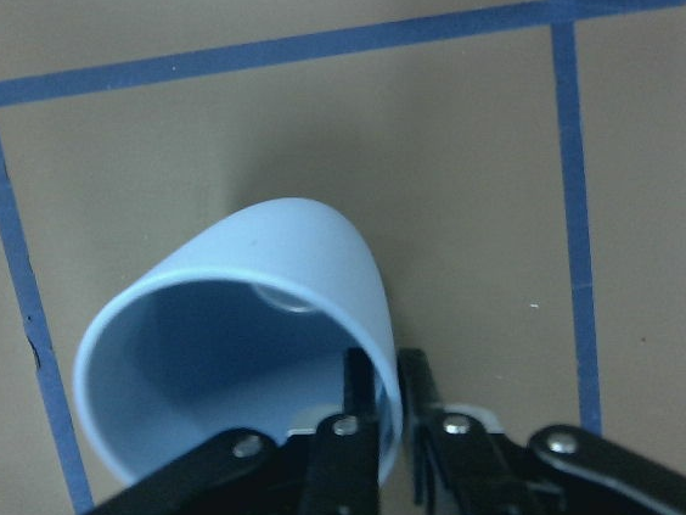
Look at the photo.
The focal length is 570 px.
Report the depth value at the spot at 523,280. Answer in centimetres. Around 25.1 centimetres.
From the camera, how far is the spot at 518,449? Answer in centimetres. Around 10.8 centimetres.
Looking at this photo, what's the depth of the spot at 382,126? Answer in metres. Around 0.235 metres.
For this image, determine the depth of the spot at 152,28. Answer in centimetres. Around 22.4 centimetres.
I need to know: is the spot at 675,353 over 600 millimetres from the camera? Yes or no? No.
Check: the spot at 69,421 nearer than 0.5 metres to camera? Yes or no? Yes.
